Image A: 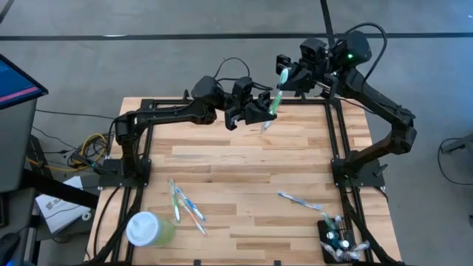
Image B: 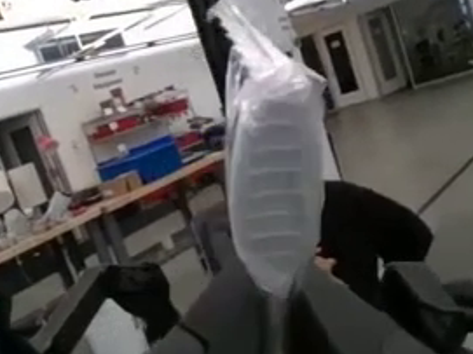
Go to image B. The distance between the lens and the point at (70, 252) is 12.2 feet.
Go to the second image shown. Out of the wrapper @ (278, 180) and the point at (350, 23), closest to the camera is the wrapper @ (278, 180).
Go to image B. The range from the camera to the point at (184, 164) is 13.6 feet.
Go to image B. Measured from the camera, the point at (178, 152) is 13.5 feet away.
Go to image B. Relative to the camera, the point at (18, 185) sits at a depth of 10.6 feet.
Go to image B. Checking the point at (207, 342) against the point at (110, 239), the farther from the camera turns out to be the point at (110, 239).
